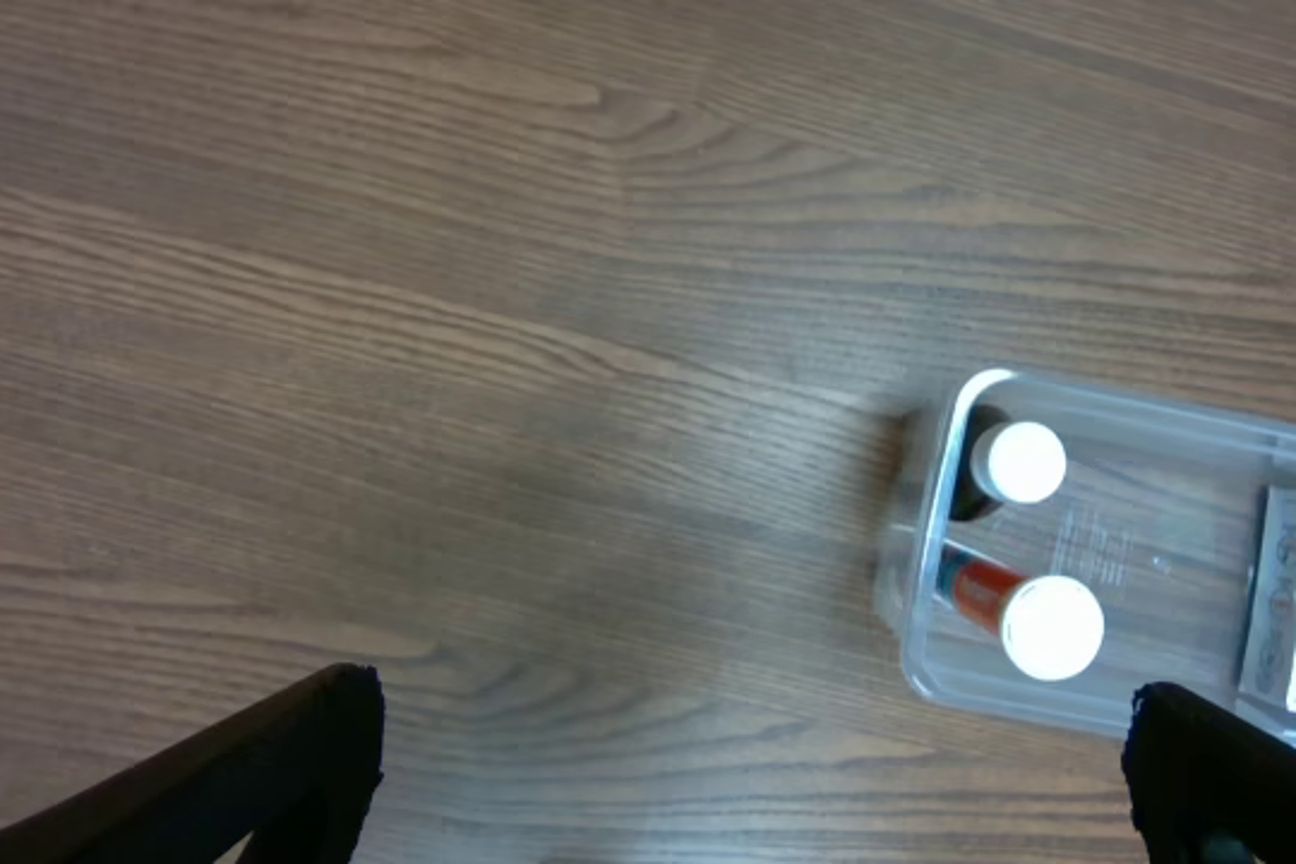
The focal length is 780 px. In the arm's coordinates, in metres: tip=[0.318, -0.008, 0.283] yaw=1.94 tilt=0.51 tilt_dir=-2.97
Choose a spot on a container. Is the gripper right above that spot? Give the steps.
Container: pixel (1150, 526)
Spot straight below the gripper: (684, 527)
Gap right in the image ≈ 0.244 m
Gap up in the image ≈ 0.000 m
Image right, in the arm's axes = (cos(yaw), sin(yaw)) = (cos(1.94), sin(1.94)) = (-0.361, 0.933)
Image up, in the arm's axes = (-sin(yaw), cos(yaw)) = (-0.933, -0.361)
Move = gap right × image right + gap up × image up = 0.244 × (-0.361, 0.933) + 0.000 × (-0.933, -0.361) = (-0.088, 0.228) m
New position = tip + move = (0.318, -0.008) + (-0.088, 0.228) = (0.230, 0.220) m
Distance to move = √((-0.088)² + 0.228²) = 0.244 m
Lined up (within 0.02 m)? 0.244 ≥ 0.02, so no
